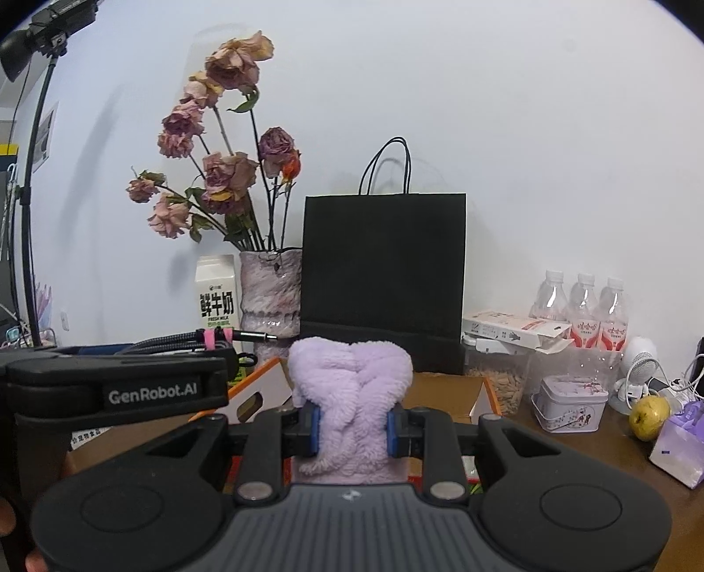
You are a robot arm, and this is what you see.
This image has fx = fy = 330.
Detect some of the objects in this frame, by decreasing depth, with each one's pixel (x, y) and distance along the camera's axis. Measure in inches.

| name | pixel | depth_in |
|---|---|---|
| marbled vase | [270, 281] | 20.3 |
| dried rose | [141, 190] | 19.4 |
| clear plastic bottle | [550, 303] | 18.3 |
| black paper bag | [390, 268] | 18.1 |
| clear plastic bottle | [582, 304] | 17.8 |
| cardboard box | [465, 398] | 17.7 |
| clear plastic food container | [504, 365] | 17.6 |
| dried rose | [170, 145] | 17.5 |
| dried rose | [168, 220] | 17.2 |
| clear plastic bottle | [612, 313] | 16.6 |
| dried rose | [276, 147] | 15.6 |
| dried rose | [199, 89] | 14.8 |
| cardboard box | [541, 335] | 14.8 |
| dried rose | [290, 170] | 14.2 |
| dried rose | [185, 119] | 13.9 |
| dried rose | [233, 65] | 10.5 |

